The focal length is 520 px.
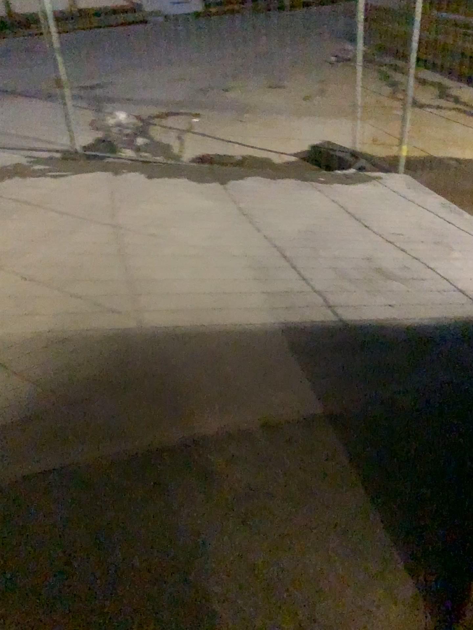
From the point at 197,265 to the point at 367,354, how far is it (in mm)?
1305

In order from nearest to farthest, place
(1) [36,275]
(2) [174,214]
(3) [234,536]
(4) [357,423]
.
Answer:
1. (3) [234,536]
2. (4) [357,423]
3. (1) [36,275]
4. (2) [174,214]

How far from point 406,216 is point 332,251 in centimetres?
70

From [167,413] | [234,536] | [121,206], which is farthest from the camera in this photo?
[121,206]

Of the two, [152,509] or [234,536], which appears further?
[152,509]

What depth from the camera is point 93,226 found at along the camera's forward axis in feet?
12.9

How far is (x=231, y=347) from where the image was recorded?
2.36 meters

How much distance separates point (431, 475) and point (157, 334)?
1373mm

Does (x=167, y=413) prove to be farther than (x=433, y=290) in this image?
No

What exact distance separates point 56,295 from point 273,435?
5.64 feet

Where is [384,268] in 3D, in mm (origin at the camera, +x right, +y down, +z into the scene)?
(815, -219, 2861)

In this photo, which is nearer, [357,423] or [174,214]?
[357,423]

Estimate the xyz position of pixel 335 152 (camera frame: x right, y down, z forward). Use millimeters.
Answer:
(830, -1298, 4352)

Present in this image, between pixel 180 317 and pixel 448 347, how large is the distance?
1.26m

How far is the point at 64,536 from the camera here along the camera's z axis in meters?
1.56

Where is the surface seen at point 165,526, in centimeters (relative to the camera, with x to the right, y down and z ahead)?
(-21, 65, 156)

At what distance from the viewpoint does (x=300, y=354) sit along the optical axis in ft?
7.37

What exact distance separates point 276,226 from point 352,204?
64 centimetres

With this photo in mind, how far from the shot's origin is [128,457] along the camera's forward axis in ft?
5.94

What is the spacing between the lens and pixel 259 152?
471cm

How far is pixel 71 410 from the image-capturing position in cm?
206

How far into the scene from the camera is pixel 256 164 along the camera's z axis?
472 cm

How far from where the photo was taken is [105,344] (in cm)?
247
